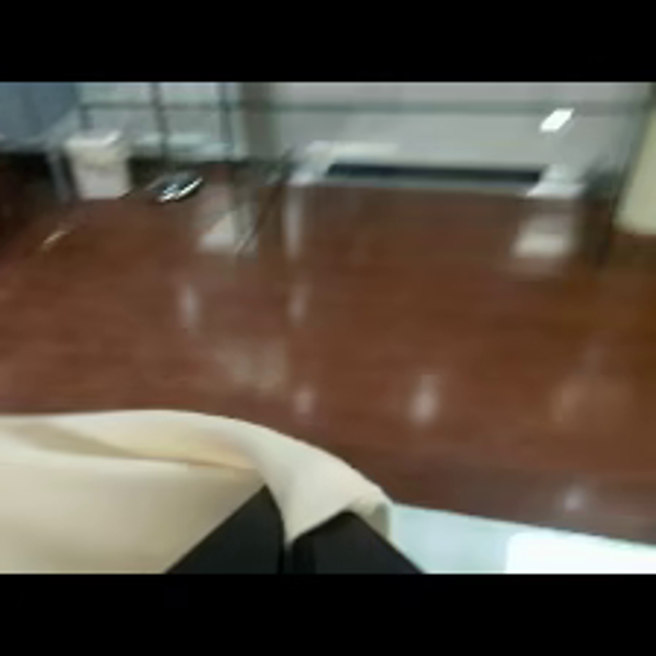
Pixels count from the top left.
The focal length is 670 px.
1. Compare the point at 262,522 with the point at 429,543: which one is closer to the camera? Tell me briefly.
The point at 262,522, I think.
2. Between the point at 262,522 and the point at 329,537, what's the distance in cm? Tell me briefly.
Around 1.7 cm.
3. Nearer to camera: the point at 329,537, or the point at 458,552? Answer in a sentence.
That's the point at 329,537.
